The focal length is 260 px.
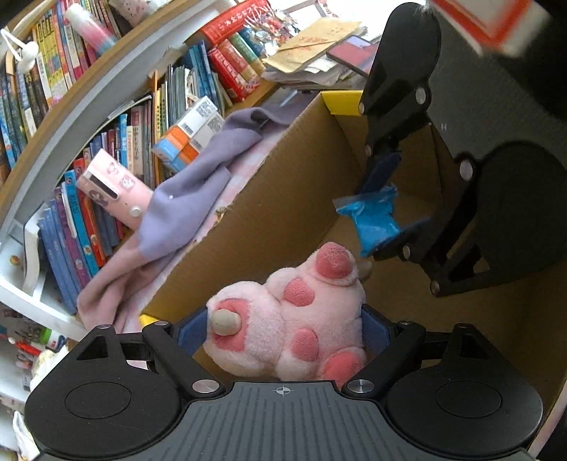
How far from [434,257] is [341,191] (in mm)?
164

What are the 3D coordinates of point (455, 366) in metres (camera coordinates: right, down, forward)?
(0.050, 0.035, 0.060)

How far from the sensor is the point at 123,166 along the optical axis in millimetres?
446

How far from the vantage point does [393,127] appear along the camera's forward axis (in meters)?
0.118

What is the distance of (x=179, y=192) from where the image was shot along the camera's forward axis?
1.342 feet

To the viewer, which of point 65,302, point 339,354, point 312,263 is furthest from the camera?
point 65,302

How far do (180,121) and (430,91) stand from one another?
0.473m

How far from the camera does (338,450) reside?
0.039 meters

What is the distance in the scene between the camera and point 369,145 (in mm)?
147

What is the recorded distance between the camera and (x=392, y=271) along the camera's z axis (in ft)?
0.716

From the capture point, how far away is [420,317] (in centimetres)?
18.6

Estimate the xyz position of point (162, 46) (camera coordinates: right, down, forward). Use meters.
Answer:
(-0.318, -0.512, 0.486)

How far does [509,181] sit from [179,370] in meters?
0.120

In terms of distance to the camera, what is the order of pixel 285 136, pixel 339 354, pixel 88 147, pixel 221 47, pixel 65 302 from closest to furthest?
pixel 339 354 < pixel 285 136 < pixel 88 147 < pixel 65 302 < pixel 221 47

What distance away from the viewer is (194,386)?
0.195 feet

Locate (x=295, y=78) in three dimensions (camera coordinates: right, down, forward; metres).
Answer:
(0.018, -0.304, 0.418)

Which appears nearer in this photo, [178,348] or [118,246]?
[178,348]

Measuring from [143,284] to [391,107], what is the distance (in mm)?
446

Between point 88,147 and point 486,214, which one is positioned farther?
point 88,147

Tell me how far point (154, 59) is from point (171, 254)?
0.513m

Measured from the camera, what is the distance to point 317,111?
0.211m

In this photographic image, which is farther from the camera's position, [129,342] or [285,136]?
[285,136]

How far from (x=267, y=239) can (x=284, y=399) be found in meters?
0.175
